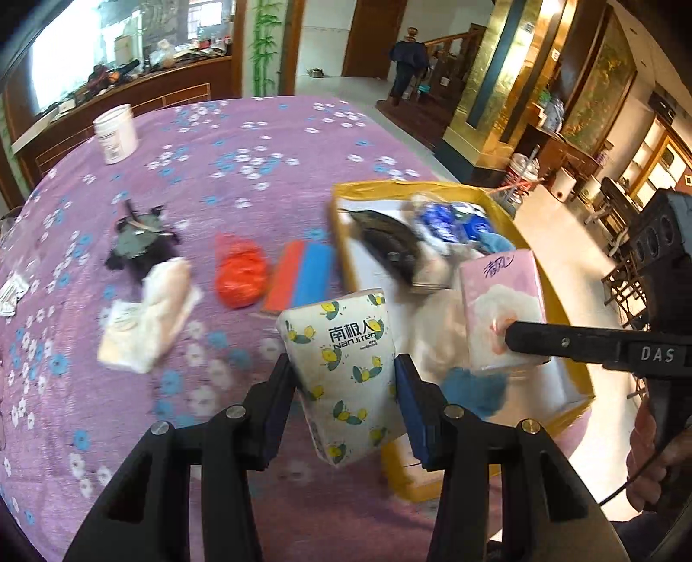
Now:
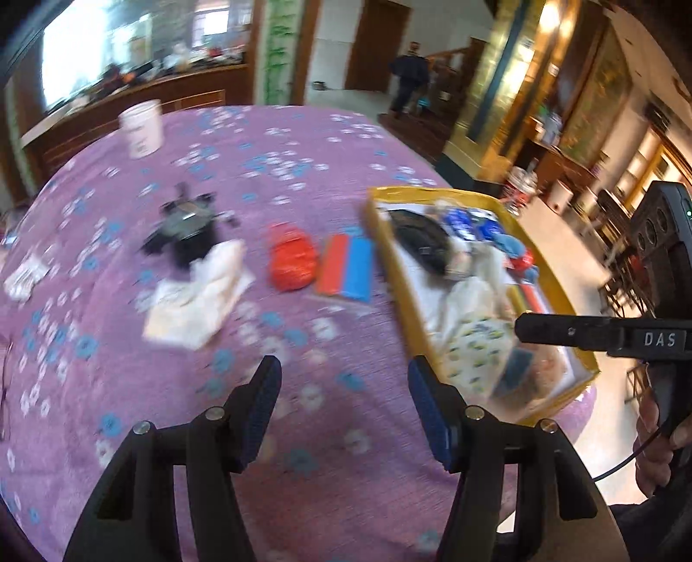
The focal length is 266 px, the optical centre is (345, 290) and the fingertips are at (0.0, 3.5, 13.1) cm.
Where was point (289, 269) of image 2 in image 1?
[234, 286]
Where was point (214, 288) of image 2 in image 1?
[153, 312]
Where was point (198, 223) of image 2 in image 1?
[147, 240]
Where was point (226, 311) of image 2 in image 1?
[175, 330]
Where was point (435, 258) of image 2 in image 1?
[405, 266]
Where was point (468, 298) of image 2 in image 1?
[439, 314]
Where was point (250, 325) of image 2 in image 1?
[198, 346]
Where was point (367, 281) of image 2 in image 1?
[321, 296]
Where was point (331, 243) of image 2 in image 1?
[286, 252]
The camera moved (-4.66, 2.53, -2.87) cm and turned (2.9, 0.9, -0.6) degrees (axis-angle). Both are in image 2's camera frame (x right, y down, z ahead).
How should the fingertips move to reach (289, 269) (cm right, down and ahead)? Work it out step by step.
Same point in image 1: (234, 286)
Lens distortion: too large to triangulate
Estimated depth ≈ 23.4 cm
Right of the camera ≈ -5.0 cm
Down from the camera ≈ -2.0 cm
Offset = (right, down, depth) - fingertips = (-5.0, -2.0, 23.4) - (0.0, 3.5, 13.1) = (-5.0, -5.5, 10.3) cm
Between the fingers? no
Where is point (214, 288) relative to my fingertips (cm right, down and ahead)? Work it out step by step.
Same point in image 1: (153, 312)
Lens distortion: too large to triangulate
Estimated depth ≈ 19.3 cm
Right of the camera ≈ -10.4 cm
Down from the camera ≈ -0.2 cm
Offset = (right, down, depth) - fingertips = (-10.4, -0.2, 19.3) - (0.0, 3.5, 13.1) = (-10.4, -3.7, 6.2) cm
Between the fingers? no
